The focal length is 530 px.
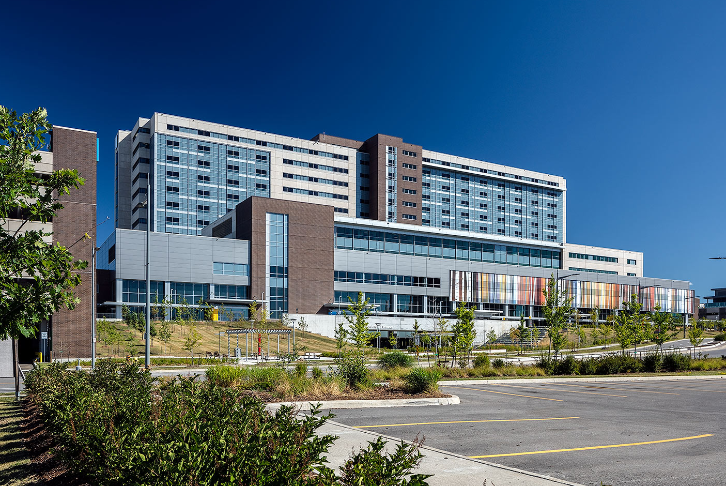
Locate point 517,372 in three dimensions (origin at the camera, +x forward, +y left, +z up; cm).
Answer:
(2880, -829, -700)

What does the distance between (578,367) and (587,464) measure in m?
23.8

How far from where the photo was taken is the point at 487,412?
48.9ft

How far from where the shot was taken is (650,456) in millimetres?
9536

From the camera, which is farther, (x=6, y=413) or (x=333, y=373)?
(x=333, y=373)

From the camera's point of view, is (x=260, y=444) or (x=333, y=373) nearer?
(x=260, y=444)

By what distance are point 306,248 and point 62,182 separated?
7157 centimetres

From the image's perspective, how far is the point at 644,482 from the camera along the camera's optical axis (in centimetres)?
777

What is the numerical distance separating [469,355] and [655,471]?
31.0 meters

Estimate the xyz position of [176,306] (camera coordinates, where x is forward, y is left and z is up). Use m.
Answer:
(65.23, 23.54, -8.08)

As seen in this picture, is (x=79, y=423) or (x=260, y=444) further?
(x=79, y=423)

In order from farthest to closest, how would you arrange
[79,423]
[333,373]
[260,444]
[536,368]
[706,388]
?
[536,368] → [706,388] → [333,373] → [79,423] → [260,444]

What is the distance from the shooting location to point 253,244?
73.9 meters

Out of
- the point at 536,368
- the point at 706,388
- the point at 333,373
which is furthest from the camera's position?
the point at 536,368

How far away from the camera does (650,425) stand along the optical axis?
42.9 ft

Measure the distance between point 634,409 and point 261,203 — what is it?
63.2m

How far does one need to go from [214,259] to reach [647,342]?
201 ft

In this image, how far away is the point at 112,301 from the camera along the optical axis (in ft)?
220

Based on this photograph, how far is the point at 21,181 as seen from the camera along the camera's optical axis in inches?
228

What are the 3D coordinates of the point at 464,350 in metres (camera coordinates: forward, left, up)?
(28.66, -5.45, -5.80)

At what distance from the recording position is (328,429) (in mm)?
11748

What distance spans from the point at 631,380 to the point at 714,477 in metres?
21.5

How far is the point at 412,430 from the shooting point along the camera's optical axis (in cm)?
1190
